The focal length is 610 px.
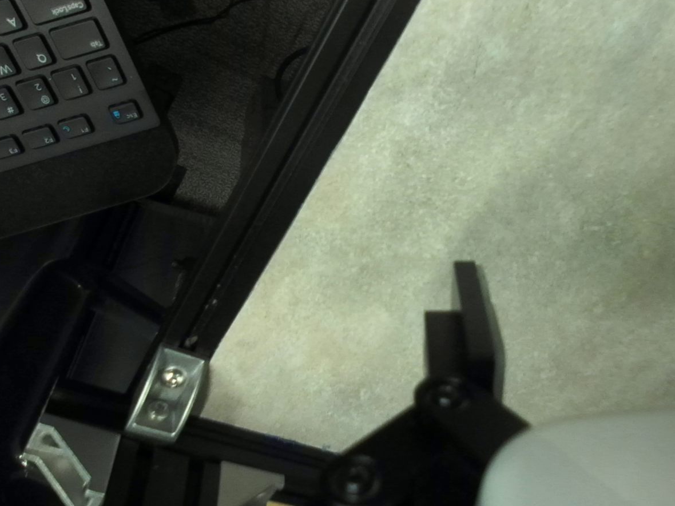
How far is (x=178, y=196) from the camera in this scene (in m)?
1.188

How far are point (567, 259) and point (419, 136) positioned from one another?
8.5 centimetres

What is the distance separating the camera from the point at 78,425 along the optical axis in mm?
232

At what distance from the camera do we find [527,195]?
22.2cm

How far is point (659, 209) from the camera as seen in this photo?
0.758 ft

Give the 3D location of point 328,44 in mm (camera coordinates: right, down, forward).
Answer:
(-2, -64, 190)

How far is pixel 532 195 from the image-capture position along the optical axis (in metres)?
0.222

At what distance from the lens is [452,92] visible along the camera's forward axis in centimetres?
19.9

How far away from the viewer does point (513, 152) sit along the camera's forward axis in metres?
0.213

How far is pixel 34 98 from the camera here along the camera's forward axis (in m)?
0.345

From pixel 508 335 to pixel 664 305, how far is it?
0.238 feet

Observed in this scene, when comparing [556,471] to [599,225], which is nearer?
[556,471]

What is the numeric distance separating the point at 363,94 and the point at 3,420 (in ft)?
0.673

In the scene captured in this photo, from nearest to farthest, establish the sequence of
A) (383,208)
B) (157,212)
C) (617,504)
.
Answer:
(617,504)
(383,208)
(157,212)

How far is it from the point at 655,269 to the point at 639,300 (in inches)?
0.65

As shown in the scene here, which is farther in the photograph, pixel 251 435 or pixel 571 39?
pixel 251 435

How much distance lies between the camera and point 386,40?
189 millimetres

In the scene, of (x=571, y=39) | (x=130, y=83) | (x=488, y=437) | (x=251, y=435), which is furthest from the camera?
(x=130, y=83)

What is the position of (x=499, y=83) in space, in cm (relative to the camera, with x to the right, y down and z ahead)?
(5.4, -5.6, 19.9)

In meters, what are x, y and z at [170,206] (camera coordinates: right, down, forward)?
(-0.309, -0.086, 1.183)

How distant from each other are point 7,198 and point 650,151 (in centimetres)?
35.1

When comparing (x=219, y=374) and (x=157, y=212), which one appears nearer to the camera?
(x=219, y=374)
